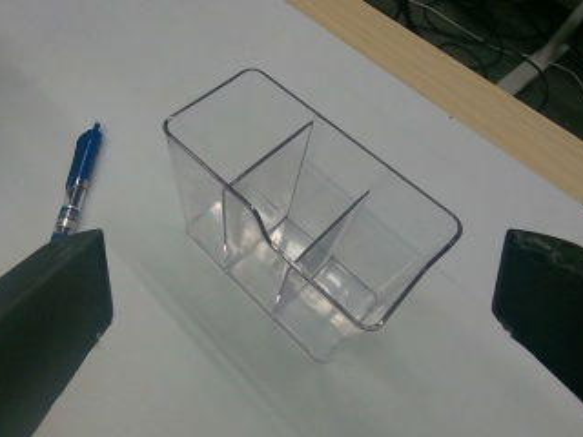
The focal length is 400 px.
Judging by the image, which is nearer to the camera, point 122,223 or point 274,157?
point 274,157

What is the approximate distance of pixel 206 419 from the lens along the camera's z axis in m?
0.210

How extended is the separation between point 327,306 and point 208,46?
0.281 m

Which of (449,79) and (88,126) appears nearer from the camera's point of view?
(88,126)

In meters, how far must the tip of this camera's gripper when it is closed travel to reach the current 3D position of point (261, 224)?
0.052

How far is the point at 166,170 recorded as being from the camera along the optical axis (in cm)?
28.3

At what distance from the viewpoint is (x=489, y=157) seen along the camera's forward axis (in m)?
0.331

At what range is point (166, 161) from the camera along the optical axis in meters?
0.286

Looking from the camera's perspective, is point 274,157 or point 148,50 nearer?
point 274,157

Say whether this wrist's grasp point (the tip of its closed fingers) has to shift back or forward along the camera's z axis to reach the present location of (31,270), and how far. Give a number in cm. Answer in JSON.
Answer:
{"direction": "back", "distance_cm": 4.9}

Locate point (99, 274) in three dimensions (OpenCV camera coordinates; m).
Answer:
(-0.040, 0.011, 0.079)

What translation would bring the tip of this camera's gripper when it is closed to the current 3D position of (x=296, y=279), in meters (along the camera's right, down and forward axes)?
(0.001, 0.020, 0.061)

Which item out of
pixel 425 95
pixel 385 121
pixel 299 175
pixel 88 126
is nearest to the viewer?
pixel 299 175

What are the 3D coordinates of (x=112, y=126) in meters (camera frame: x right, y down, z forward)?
(-0.138, -0.071, 0.295)

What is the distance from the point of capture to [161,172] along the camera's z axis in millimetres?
281

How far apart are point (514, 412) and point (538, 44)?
1674mm

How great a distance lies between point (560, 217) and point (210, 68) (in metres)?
0.303

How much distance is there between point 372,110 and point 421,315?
0.175m

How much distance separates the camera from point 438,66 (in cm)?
40.8

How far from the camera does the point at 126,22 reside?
35.4 centimetres

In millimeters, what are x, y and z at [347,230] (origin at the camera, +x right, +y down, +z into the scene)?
(31, 7, 227)

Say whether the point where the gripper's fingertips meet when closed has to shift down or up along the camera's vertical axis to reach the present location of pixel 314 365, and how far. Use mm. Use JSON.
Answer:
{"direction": "down", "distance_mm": 79}

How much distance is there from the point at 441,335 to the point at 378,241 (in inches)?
3.44

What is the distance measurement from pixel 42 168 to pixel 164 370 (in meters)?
0.169

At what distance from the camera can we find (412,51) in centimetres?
41.4

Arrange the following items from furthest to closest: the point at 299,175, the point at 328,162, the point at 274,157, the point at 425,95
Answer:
the point at 425,95, the point at 299,175, the point at 328,162, the point at 274,157

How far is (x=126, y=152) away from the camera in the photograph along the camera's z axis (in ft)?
0.937
